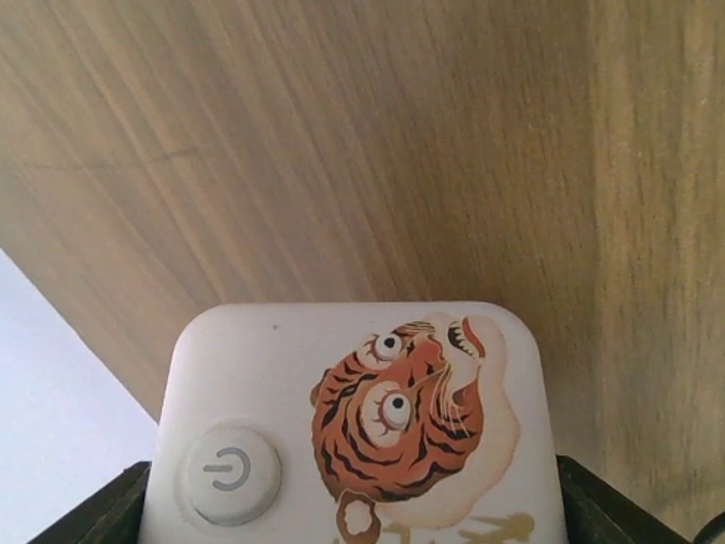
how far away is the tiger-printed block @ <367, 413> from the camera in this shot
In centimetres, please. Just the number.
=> 8.0
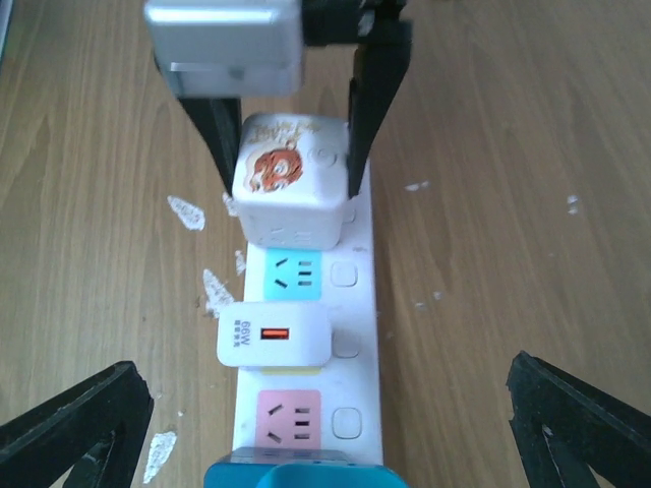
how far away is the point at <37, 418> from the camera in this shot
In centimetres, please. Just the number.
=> 6.7
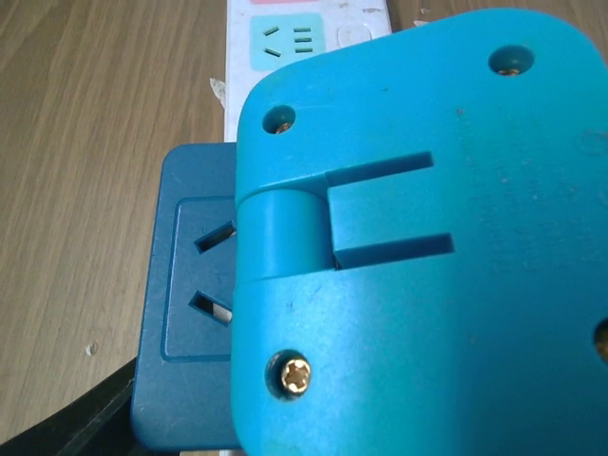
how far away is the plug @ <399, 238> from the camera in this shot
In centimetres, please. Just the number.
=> 5.1
